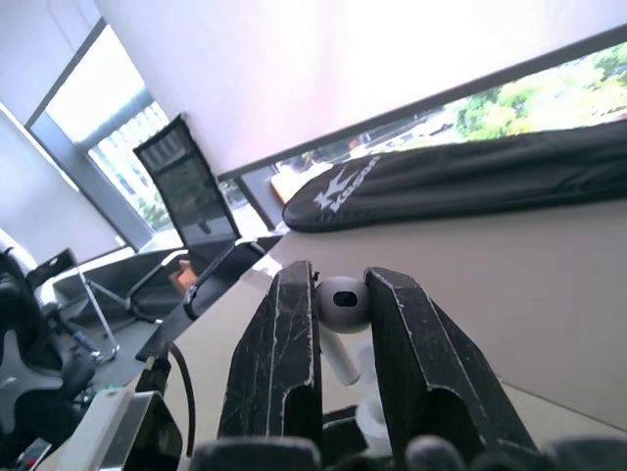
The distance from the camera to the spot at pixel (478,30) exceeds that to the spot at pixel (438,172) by 15.1 cm.
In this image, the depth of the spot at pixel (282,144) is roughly 115.8 cm.
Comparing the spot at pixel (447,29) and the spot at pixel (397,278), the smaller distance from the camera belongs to the spot at pixel (397,278).
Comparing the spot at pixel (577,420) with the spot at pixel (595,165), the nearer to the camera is the spot at pixel (577,420).
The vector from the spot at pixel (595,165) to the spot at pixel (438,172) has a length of 18.5 cm.
